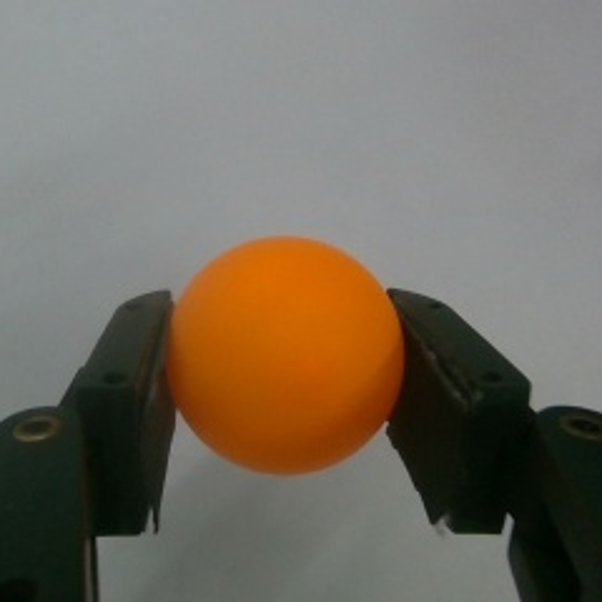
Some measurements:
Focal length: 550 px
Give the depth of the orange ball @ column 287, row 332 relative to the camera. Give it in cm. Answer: ~6.9 centimeters
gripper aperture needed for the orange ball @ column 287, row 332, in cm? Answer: ~3.5 centimeters
